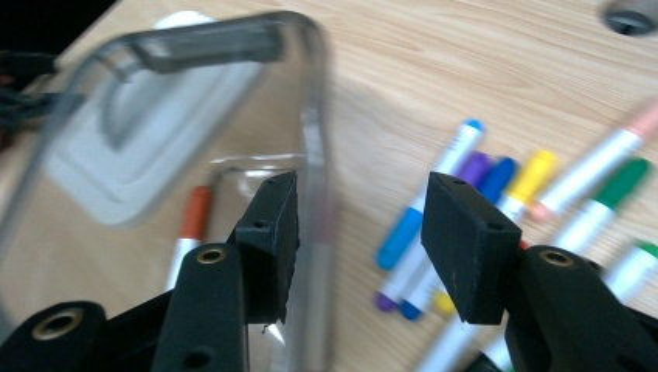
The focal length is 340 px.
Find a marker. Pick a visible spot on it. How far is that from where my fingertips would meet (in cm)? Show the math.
Where the fingertips would meet: at (355, 205), depth ≈ 11.2 cm
Marker: at (599, 163), depth ≈ 22.7 cm
Ahead = object depth - fingertip depth = 22.7 - 11.2 = 11.5 cm
Right of the fingertips ≈ 17.5 cm
Down from the fingertips ≈ -2.1 cm
Straight-line distance = sqrt(ahead^2 + right^2 + down^2) = sqrt(11.5^2 + 17.5^2 + (-2.1)^2) = 21.0 cm
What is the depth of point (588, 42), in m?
0.281
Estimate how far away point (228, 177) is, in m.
0.304
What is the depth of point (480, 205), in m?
0.082
